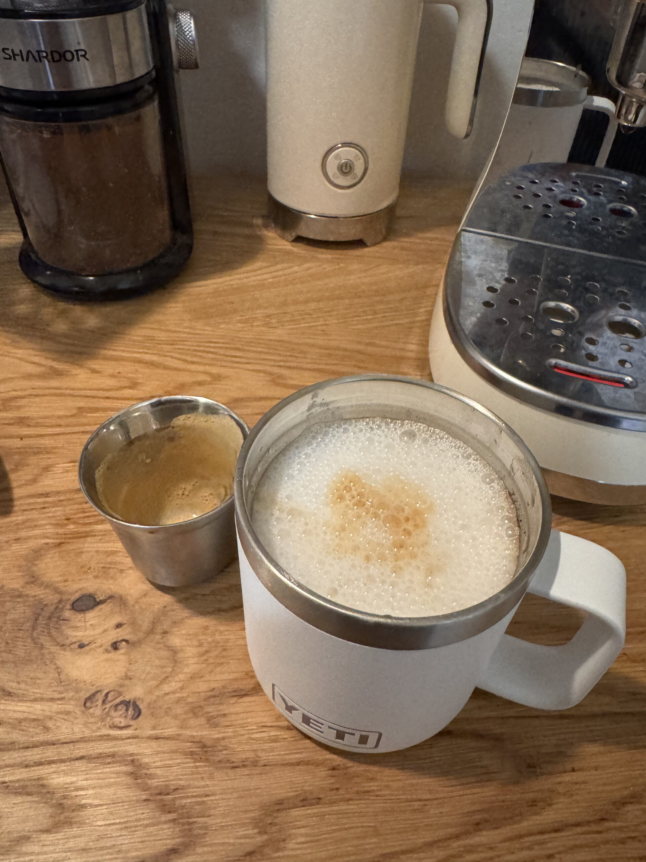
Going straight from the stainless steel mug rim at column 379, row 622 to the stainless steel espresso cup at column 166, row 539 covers 117 mm.
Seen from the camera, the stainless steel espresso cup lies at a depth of 340 mm.
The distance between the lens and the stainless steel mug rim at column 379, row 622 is 250 mm.
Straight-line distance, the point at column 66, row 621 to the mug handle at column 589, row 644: 200 mm.
